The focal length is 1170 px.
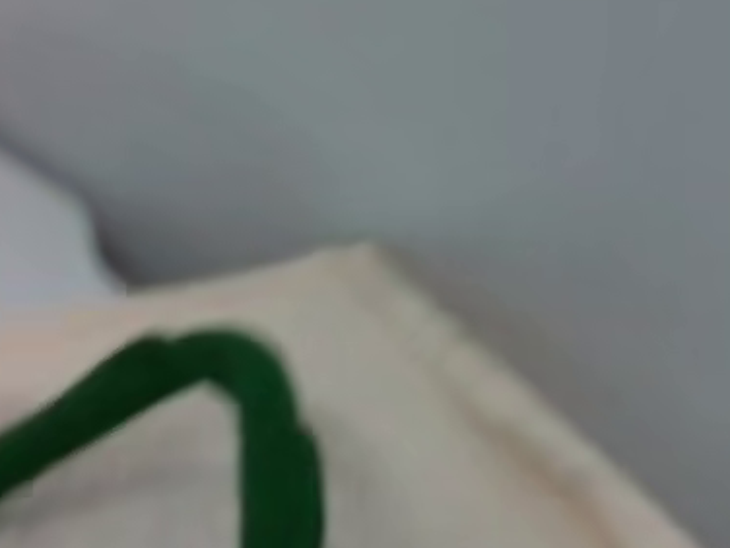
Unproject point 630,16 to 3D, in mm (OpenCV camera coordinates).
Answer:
(66, -64, 293)

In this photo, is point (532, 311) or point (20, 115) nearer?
point (532, 311)

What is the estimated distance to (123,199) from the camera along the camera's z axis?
46.5 cm

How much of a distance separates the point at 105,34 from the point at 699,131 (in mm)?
235

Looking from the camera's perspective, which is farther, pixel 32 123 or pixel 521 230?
pixel 32 123

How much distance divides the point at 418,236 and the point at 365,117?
4.1 centimetres

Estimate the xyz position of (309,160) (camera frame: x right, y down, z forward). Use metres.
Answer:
(-0.018, -0.038, 0.389)

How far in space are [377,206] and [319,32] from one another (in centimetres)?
5.9

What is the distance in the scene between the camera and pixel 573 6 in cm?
30.2

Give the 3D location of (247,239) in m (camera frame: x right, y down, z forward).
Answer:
(-0.043, -0.012, 0.424)

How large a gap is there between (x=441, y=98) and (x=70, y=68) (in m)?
0.184

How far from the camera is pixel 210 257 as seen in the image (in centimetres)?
44.2

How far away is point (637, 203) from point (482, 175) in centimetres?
4.9

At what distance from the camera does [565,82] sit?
31.3cm

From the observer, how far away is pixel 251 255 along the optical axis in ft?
1.397

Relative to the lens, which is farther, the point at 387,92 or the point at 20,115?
the point at 20,115

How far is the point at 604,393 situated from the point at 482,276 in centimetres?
4.9

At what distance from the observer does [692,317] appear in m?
0.320

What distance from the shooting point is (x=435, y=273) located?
1.221ft

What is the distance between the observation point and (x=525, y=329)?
0.359 metres

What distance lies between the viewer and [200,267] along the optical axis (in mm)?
447
